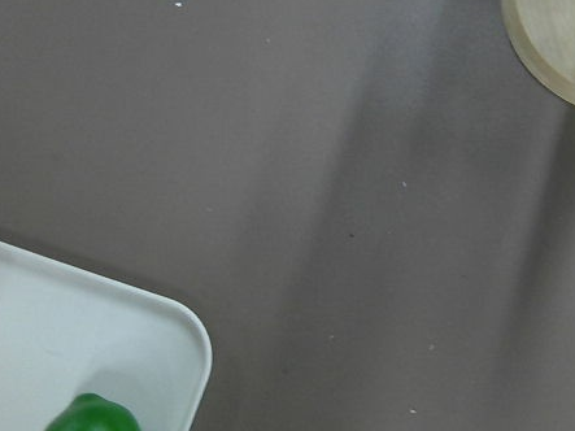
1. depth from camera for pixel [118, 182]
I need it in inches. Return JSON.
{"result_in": 14.4}
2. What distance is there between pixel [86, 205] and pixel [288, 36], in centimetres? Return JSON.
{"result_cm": 16.0}
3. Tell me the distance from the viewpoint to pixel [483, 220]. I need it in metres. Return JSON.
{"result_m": 0.346}
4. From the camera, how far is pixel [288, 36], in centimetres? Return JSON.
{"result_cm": 37.8}
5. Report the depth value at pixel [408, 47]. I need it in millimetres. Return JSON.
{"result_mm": 371}
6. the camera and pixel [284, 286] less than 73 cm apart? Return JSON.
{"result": true}
